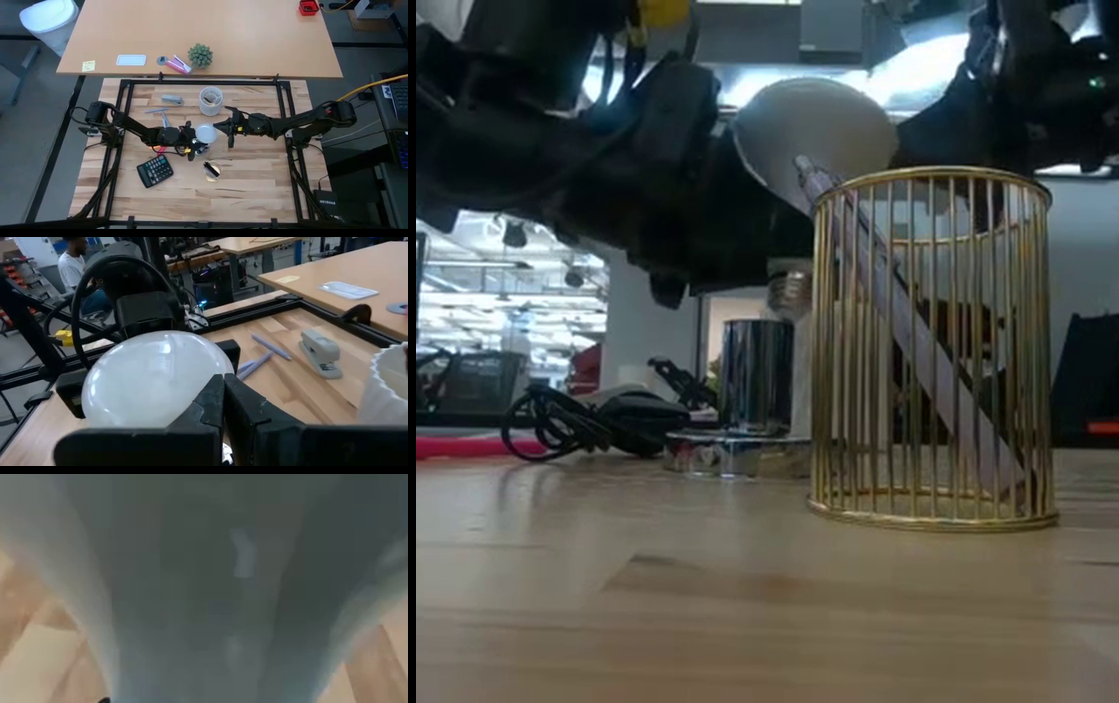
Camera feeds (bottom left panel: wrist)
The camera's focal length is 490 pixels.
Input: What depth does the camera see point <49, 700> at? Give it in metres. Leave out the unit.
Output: 0.255
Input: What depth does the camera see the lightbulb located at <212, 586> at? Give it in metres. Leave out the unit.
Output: 0.057
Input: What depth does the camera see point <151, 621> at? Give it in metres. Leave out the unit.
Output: 0.062
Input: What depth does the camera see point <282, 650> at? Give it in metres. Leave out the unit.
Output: 0.064
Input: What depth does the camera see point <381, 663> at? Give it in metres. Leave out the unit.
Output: 0.361
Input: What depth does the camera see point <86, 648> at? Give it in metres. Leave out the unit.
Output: 0.303
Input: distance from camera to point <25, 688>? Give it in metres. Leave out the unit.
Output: 0.257
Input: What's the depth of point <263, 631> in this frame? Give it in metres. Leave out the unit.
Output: 0.062
